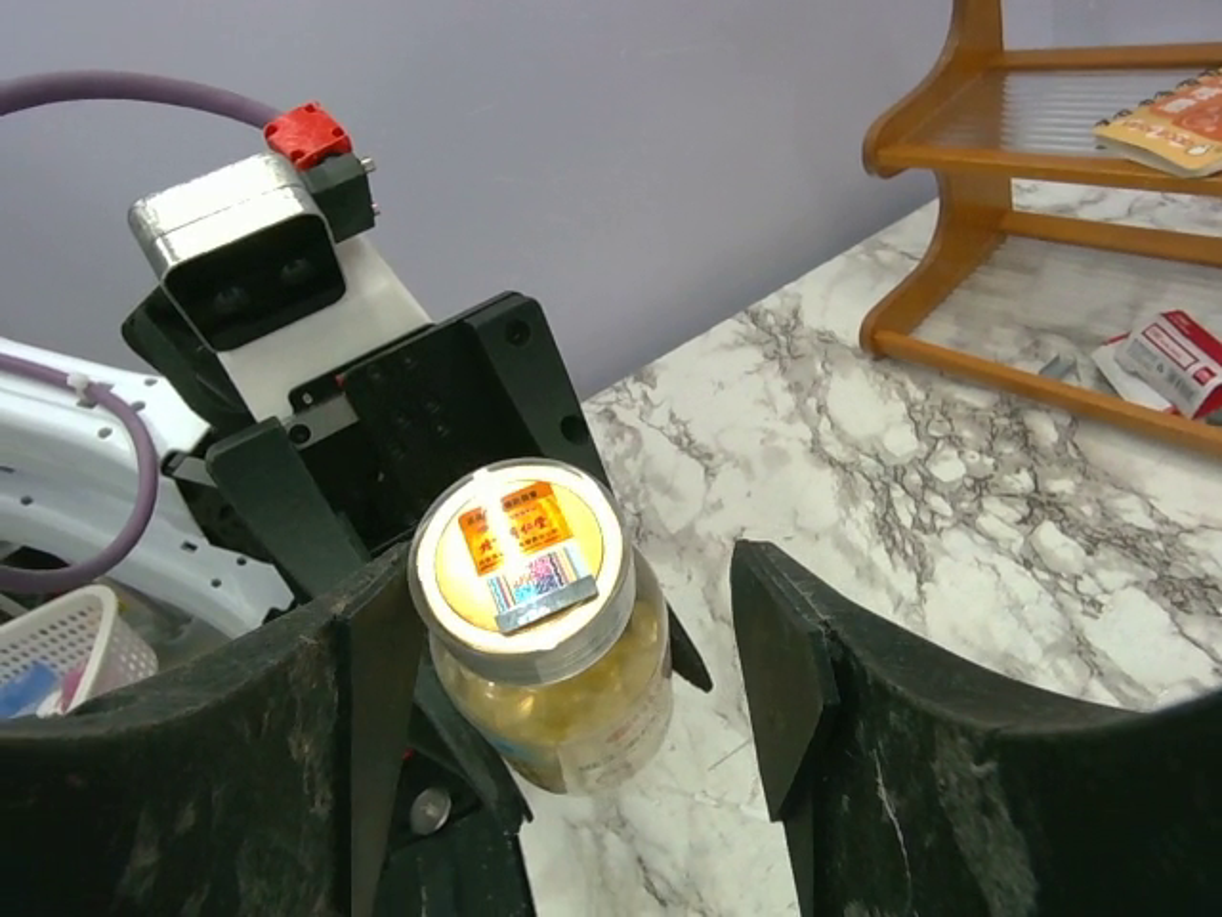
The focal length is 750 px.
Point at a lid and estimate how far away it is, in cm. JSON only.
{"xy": [520, 564], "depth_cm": 12.9}
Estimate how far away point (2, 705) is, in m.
0.707
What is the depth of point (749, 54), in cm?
64.2
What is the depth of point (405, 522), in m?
0.233
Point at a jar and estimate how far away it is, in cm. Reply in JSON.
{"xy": [541, 606], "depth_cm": 12.4}
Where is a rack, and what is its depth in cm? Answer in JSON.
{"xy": [999, 115], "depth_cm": 49.7}
